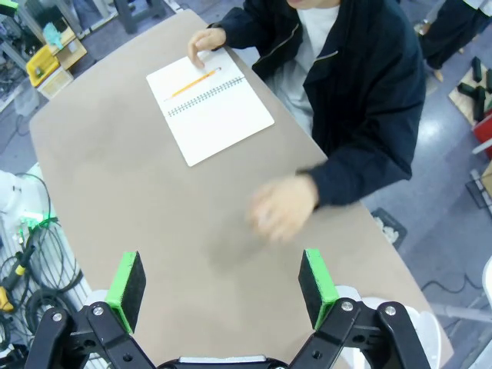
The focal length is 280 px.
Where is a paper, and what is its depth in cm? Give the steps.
Position in the image: (219, 111)
Edge pixels: (167, 122), (247, 82)
Size in the image = √((247 - 167)² + (122 - 82)²) = 89 px
True size ≈ 20.8 cm
Depth = focal length × true size / size in the image = 280 × 20.8 / 89 = 65.4 cm
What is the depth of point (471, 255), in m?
1.34
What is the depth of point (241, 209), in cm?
56.6
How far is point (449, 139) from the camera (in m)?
1.52
